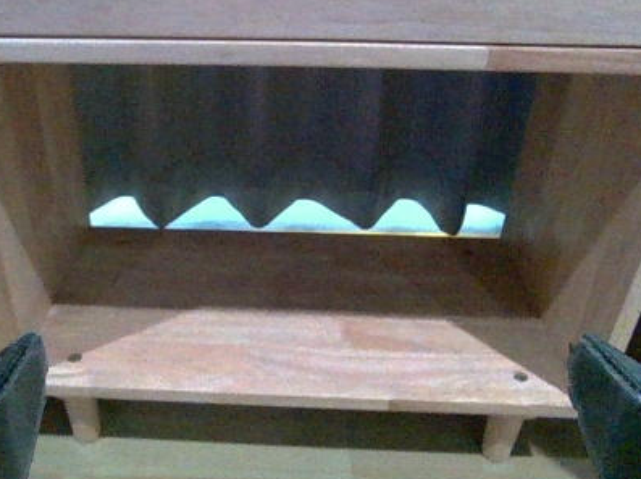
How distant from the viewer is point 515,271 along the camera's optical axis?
821 mm

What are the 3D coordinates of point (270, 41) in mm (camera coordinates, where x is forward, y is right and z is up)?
(410, -33, 129)

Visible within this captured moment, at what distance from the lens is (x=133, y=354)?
2.163ft

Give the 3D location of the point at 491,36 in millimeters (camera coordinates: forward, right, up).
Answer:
(420, 109, 131)

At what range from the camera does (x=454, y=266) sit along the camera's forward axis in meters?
0.832

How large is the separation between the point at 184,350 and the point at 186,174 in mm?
265

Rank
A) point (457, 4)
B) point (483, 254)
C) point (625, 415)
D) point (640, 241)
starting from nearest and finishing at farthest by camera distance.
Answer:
point (625, 415)
point (457, 4)
point (640, 241)
point (483, 254)

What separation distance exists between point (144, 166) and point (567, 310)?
525mm

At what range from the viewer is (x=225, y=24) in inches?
15.89

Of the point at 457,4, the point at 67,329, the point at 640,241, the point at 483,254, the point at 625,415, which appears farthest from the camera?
the point at 483,254

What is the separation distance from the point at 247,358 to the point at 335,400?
0.102 metres

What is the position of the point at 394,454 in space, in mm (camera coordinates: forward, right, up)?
(751, 82, -243)

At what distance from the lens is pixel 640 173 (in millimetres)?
530

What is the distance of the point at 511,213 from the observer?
826 millimetres

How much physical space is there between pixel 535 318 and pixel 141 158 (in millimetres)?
515

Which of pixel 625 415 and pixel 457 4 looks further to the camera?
pixel 457 4

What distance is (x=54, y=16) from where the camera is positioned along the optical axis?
1.301 feet

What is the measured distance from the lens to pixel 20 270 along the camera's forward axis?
1.998 feet

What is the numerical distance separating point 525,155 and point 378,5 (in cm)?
43.1

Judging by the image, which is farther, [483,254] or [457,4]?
[483,254]

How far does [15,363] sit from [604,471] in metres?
0.086

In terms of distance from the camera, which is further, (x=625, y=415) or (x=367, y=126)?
(x=367, y=126)

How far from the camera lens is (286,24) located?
1.333ft
